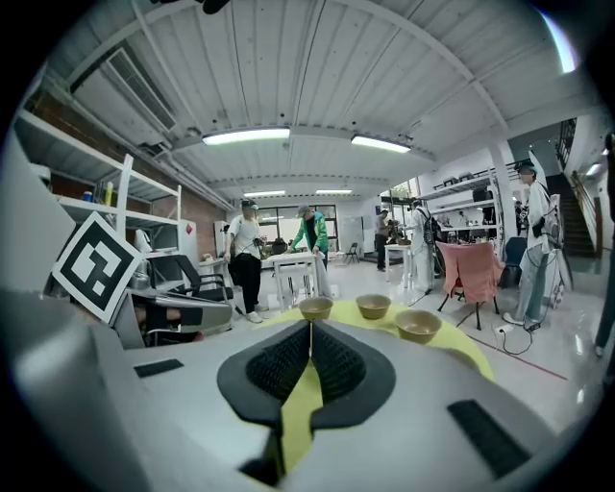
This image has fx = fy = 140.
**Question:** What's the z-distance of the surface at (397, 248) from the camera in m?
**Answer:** 2.54 meters

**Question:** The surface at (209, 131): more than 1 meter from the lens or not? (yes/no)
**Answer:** yes

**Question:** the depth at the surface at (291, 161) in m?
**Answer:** 3.11 meters

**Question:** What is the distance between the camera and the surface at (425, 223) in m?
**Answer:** 1.85 meters

